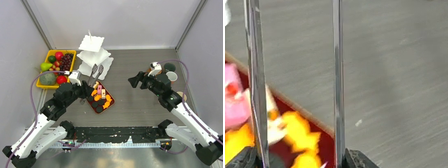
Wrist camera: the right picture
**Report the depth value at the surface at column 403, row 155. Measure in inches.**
18.1 in

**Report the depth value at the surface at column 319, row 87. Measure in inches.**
17.4 in

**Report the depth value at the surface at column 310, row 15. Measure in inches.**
19.0 in

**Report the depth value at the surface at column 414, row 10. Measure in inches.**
22.8 in

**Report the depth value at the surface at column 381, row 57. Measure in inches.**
20.0 in

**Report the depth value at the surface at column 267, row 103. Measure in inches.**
14.5 in

